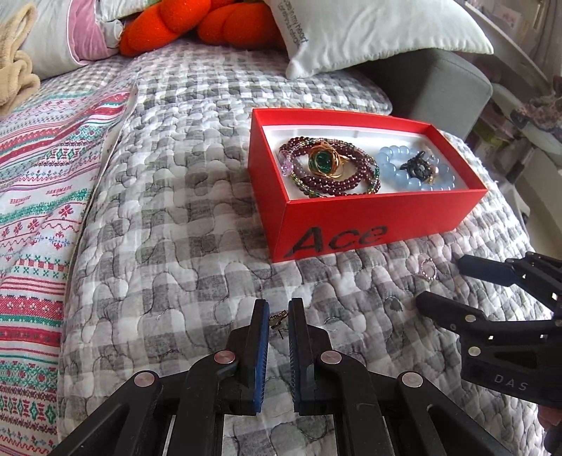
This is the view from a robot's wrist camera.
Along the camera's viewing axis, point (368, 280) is 16.8 centimeters out.
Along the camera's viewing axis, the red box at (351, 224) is 14.9 centimeters out.
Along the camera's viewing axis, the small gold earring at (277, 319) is 14.2 centimeters out.
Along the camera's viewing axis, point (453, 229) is 20.8 centimeters out.
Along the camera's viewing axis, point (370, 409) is 5.3 centimeters out.
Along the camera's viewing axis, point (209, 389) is 6.1 centimeters out.
